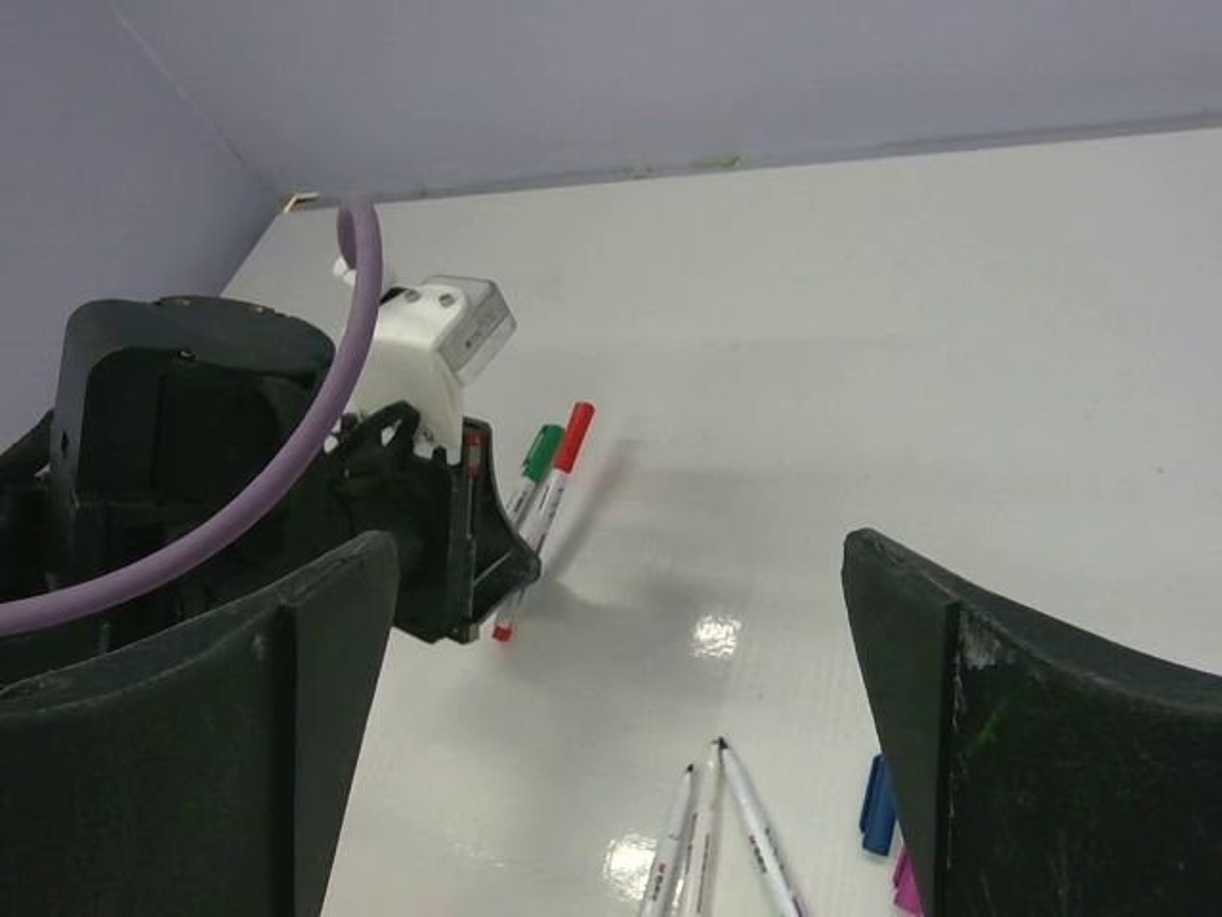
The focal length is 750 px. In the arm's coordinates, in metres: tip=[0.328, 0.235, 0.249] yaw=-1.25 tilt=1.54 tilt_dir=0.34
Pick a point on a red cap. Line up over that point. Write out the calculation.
Red cap: at (583, 411)
Spot straight below the gripper: (802, 803)
Offset right in the image ≈ -0.097 m
Offset up in the image ≈ 0.225 m
Image right, in the arm's axes = (cos(yaw), sin(yaw)) = (cos(-1.25), sin(-1.25)) = (0.315, -0.949)
Image up, in the arm's axes = (-sin(yaw), cos(yaw)) = (0.949, 0.315)
Move = offset right × image right + offset up × image up = -0.097 × (0.315, -0.949) + 0.225 × (0.949, 0.315) = (0.183, 0.163) m
Goal = tip + move = (0.328, 0.235) + (0.183, 0.163) = (0.511, 0.398) m
Distance to move = √(0.183² + 0.163²) = 0.245 m
Lined up before moving (within 0.02 m)? 0.245 ≥ 0.02, so no
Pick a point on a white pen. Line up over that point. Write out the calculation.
White pen: at (766, 851)
Spot straight below the gripper: (802, 803)
Offset right in the image ≈ -0.017 m
Offset up in the image ≈ -0.019 m
Image right, in the arm's axes = (cos(yaw), sin(yaw)) = (cos(-1.25), sin(-1.25)) = (0.315, -0.949)
Image up, in the arm's axes = (-sin(yaw), cos(yaw)) = (0.949, 0.315)
Move = offset right × image right + offset up × image up = -0.017 × (0.315, -0.949) + (-0.019) × (0.949, 0.315) = (-0.023, 0.010) m
Goal = tip + move = (0.328, 0.235) + (-0.023, 0.010) = (0.305, 0.245) m
Distance to move = √((-0.023)² + 0.010²) = 0.025 m
Lined up before moving (within 0.02 m)? 0.025 ≥ 0.02, so no
